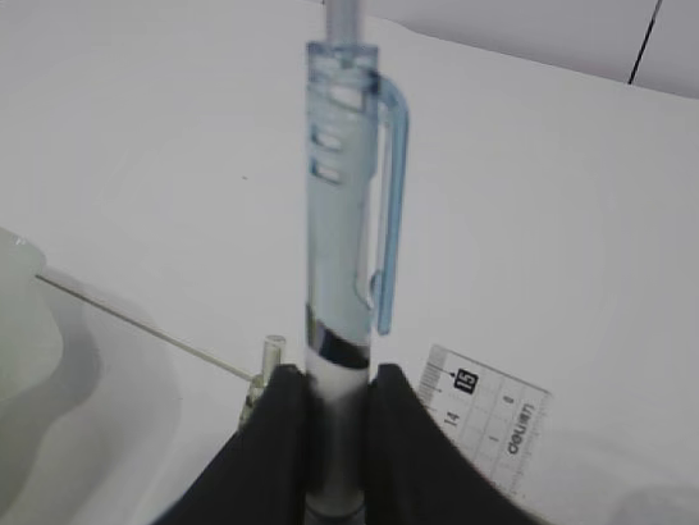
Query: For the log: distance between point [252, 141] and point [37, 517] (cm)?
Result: About 34.2 centimetres.
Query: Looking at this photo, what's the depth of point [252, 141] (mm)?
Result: About 526 millimetres.
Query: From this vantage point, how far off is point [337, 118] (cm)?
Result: About 9.3 centimetres.
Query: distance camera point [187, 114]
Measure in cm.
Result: About 55.6 centimetres.
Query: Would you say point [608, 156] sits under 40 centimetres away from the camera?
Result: No.
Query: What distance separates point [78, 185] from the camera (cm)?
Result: About 45.1 centimetres.
